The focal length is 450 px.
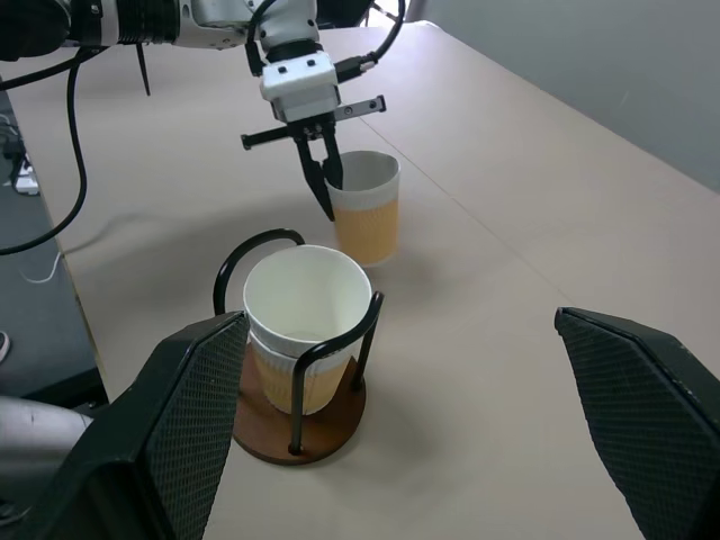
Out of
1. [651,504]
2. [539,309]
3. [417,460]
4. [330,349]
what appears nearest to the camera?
[651,504]

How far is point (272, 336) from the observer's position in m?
0.237

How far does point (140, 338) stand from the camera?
13.54 inches

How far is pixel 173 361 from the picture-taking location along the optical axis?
0.073m

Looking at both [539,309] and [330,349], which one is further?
[539,309]

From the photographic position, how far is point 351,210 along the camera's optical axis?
37.2 cm

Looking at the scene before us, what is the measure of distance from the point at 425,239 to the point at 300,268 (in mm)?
219

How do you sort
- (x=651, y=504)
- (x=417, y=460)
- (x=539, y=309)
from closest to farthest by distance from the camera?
(x=651, y=504), (x=417, y=460), (x=539, y=309)

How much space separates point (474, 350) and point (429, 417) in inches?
3.00

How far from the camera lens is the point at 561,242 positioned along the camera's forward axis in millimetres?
483

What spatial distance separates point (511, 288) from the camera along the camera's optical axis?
1.395 ft

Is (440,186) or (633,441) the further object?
(440,186)

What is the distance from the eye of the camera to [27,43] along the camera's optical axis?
28.2 centimetres

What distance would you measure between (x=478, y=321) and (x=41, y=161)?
1.573 feet

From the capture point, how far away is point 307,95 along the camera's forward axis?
0.319m

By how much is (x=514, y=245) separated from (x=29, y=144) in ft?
1.772

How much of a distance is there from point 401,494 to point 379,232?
0.681 feet

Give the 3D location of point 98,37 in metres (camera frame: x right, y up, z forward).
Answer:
(-0.184, 0.167, 0.316)

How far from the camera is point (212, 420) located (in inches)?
3.09

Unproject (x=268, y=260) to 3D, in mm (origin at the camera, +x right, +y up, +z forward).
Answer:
(-52, 6, 269)

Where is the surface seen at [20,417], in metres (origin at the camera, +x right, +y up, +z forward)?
(-0.353, -0.157, 0.464)

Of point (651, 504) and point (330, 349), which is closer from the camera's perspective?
point (651, 504)

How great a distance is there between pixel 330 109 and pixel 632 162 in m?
0.540
